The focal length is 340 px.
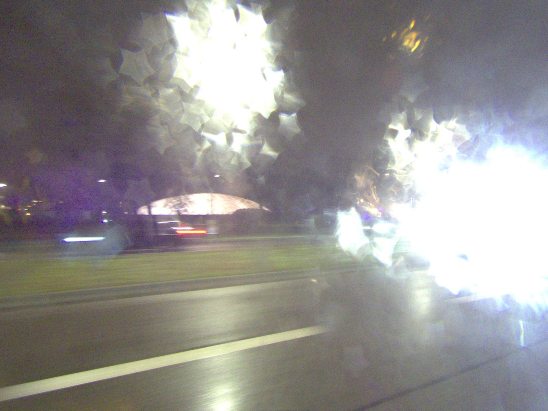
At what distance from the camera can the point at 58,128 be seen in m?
19.7

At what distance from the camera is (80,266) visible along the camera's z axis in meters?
7.88

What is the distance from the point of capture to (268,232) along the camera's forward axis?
88.1ft

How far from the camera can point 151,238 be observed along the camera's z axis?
14.4 metres

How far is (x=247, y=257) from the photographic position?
29.8 feet

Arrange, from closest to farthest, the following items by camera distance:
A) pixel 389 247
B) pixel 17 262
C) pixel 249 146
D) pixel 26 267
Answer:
pixel 26 267 < pixel 17 262 < pixel 389 247 < pixel 249 146

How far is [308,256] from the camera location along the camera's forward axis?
30.8 ft

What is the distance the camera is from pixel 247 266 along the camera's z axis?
7695mm

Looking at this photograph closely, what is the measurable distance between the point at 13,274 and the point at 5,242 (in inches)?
604

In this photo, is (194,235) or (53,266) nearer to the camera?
(53,266)

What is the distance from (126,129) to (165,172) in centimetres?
338

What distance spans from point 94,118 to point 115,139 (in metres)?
1.68

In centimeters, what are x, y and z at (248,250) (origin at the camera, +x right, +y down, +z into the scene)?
(-80, 137, 1064)

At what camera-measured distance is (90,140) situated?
66.4ft

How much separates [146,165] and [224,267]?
17.9 metres

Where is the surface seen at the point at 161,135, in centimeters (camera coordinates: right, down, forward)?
(-703, -420, 2151)

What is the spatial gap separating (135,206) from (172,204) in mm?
24172

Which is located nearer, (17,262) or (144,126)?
(17,262)

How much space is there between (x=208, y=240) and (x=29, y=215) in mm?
49276

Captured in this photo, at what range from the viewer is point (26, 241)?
19.3m

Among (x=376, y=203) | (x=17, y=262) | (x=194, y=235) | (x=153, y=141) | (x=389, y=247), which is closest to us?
(x=17, y=262)

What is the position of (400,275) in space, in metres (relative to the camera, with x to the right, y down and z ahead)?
(2.91, 1.55, 7.58)

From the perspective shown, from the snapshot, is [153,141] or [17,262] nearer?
[17,262]
